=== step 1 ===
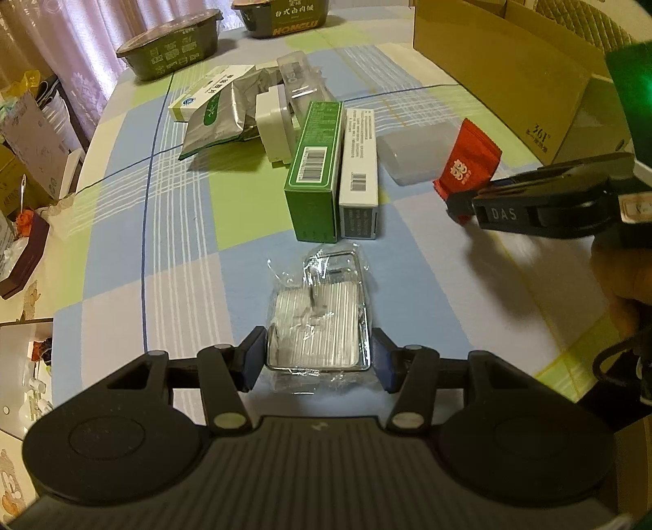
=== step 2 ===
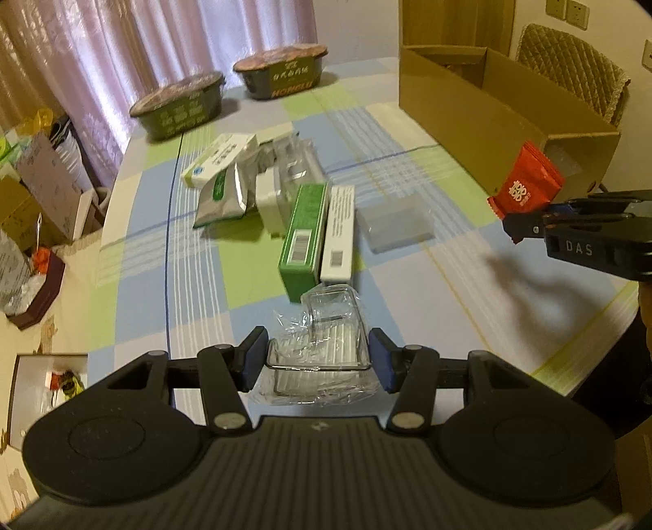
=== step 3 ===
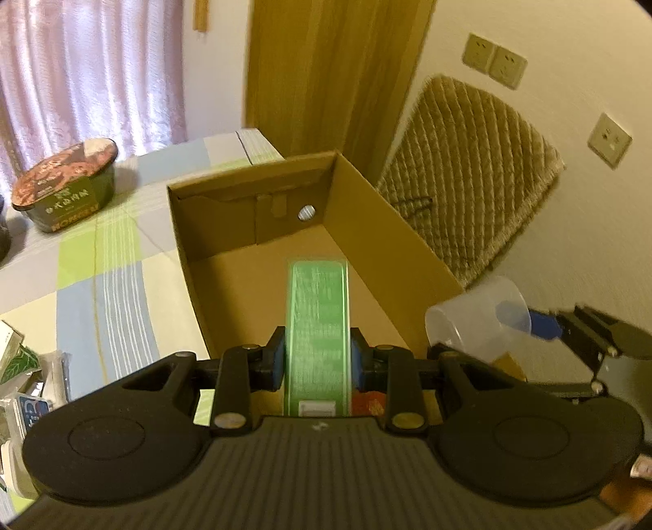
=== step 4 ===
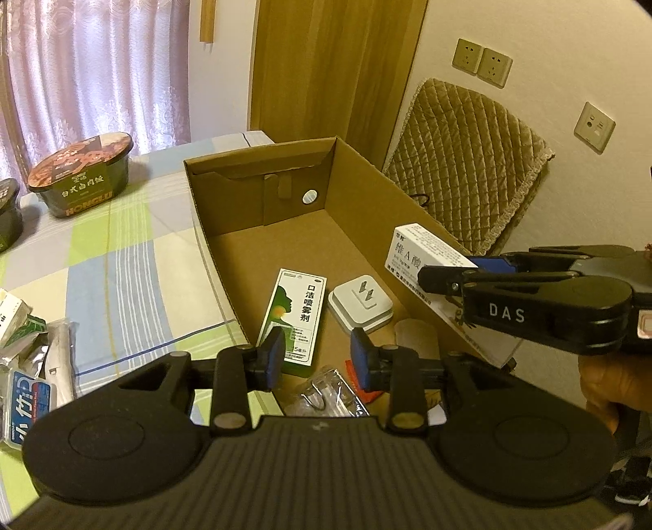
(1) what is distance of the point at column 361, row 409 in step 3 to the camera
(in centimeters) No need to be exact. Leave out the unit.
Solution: 28
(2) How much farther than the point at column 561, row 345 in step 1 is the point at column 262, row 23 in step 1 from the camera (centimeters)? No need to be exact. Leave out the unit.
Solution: 28
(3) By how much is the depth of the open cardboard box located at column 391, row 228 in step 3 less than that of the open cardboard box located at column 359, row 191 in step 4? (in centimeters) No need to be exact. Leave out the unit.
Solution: 7
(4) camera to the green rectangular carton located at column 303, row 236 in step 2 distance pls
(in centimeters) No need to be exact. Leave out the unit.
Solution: 27
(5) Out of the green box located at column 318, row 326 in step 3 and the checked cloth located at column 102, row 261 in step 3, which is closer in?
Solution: green box
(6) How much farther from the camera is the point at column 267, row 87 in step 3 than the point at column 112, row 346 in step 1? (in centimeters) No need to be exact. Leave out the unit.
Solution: 38
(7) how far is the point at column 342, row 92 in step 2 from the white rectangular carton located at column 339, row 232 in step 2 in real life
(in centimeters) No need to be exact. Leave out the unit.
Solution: 44
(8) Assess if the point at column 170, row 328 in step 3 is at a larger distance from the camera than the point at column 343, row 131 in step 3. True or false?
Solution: False.
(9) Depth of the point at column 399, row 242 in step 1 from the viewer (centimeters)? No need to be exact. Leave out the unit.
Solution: 23
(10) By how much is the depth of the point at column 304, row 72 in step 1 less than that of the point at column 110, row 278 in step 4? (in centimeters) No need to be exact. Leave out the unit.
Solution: 9
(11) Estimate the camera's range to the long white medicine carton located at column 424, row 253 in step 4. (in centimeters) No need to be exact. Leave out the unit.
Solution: 21
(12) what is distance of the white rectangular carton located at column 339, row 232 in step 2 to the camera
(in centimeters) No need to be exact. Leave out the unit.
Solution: 29
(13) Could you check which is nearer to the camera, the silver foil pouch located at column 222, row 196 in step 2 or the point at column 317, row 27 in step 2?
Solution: silver foil pouch located at column 222, row 196 in step 2
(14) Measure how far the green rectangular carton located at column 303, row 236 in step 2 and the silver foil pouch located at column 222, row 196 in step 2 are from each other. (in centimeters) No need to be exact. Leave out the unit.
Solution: 13
